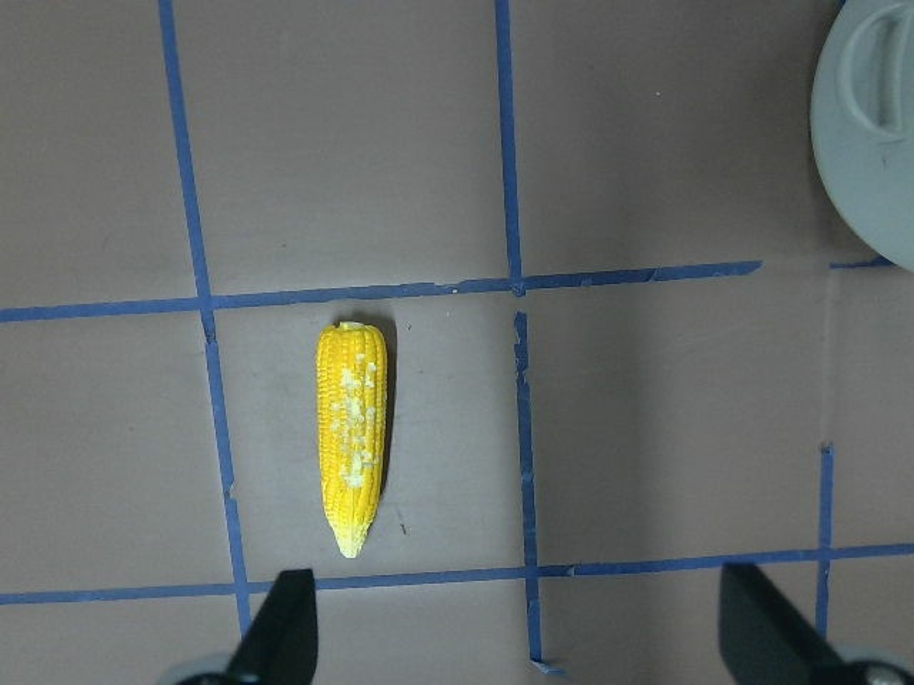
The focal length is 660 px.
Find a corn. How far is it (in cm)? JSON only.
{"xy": [350, 348], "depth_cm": 46.7}
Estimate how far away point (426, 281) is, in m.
0.504
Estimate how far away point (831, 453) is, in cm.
52.6
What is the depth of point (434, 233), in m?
0.497
